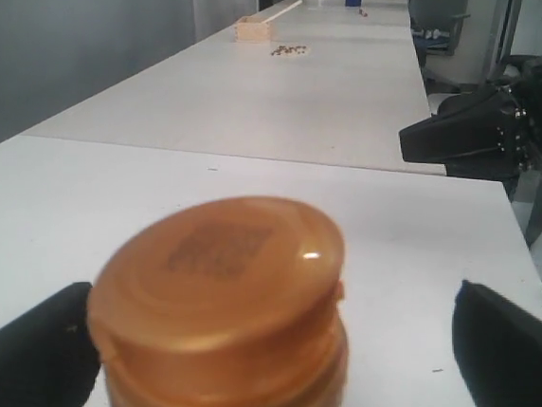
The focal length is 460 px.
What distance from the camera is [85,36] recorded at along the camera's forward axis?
1490mm

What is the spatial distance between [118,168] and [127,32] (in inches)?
48.59

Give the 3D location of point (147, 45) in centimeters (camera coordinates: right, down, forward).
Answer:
(-49.4, -63.3, 186.2)

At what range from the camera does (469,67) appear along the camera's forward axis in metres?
2.794

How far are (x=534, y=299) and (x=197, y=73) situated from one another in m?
0.954

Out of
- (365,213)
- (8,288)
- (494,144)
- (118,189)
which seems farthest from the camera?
(118,189)

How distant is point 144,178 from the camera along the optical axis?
2.095 feet

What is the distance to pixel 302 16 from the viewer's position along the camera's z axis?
79.62 inches

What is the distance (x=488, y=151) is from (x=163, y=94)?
2.676 ft

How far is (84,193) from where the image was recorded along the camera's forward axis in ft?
1.993

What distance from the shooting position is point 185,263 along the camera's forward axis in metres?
0.072

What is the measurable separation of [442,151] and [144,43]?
1.750 m

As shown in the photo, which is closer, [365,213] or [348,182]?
[365,213]

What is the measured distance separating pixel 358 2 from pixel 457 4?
84.9cm

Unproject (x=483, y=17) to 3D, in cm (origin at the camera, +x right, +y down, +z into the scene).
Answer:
(122.6, -107.1, 268.1)

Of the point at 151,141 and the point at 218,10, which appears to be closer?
the point at 151,141

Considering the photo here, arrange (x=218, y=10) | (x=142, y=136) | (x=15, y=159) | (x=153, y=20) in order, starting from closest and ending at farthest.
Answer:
(x=15, y=159)
(x=142, y=136)
(x=153, y=20)
(x=218, y=10)

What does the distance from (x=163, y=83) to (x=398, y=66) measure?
577mm

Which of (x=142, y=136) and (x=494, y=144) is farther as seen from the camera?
(x=142, y=136)

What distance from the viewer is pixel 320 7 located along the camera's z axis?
2318mm

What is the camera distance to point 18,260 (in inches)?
19.07

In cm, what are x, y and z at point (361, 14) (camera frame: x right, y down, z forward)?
(39.5, -82.3, 202.2)

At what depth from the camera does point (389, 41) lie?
1.449 meters
